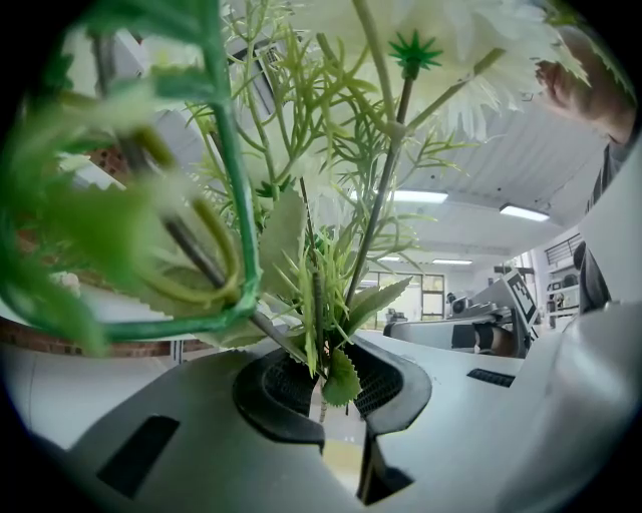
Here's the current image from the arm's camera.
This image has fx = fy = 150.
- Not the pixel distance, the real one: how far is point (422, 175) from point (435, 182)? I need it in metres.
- About 0.24 metres
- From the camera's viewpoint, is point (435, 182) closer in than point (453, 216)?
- Yes
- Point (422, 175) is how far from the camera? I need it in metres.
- About 1.60 metres
